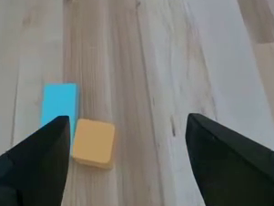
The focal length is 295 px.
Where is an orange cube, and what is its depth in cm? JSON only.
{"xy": [94, 142], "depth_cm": 21.6}
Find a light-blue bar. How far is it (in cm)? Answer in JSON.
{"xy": [58, 105], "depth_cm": 24.7}
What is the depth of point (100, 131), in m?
0.218
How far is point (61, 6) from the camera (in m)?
0.309
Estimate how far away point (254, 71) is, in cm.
25.6
